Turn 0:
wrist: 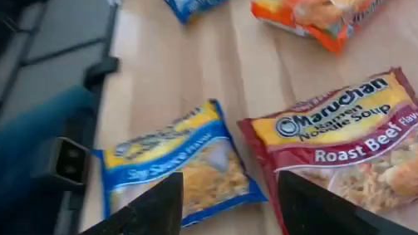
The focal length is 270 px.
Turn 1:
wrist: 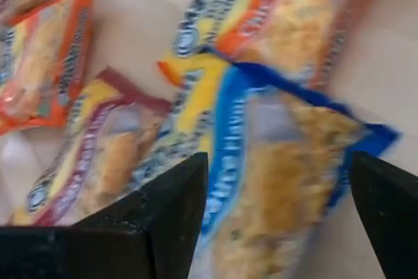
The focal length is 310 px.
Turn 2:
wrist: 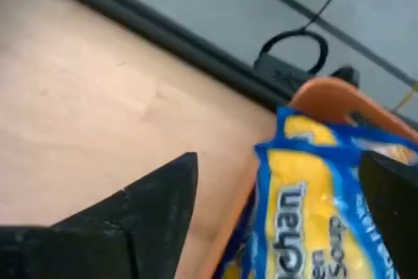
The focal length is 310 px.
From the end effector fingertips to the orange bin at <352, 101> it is 12.6 centimeters.
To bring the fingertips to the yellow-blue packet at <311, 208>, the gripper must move 2.1 centimeters to the right, 4.4 centimeters down and 3.0 centimeters forward.
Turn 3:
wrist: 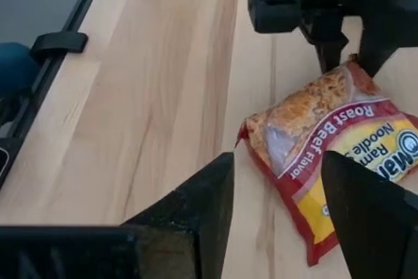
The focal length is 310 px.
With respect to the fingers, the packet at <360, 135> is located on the right.
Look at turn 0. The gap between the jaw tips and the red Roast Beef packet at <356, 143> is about 12.9 centimeters.
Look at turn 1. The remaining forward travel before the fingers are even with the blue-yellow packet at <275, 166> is 1.4 centimeters.
